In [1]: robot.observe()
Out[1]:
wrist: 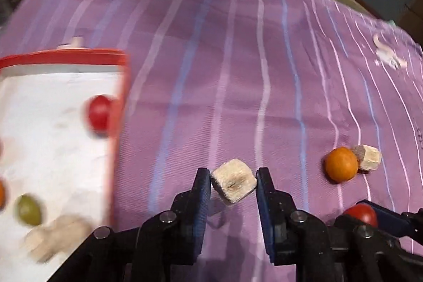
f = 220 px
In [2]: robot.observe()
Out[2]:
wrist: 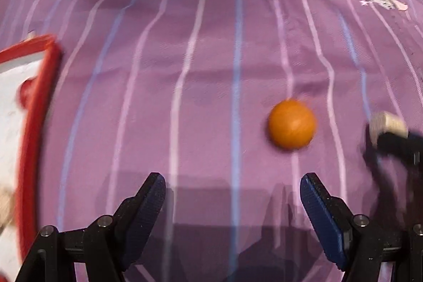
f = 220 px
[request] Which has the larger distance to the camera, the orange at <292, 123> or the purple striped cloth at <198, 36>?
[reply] the purple striped cloth
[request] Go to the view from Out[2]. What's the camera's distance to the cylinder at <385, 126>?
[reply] about 14.1 centimetres
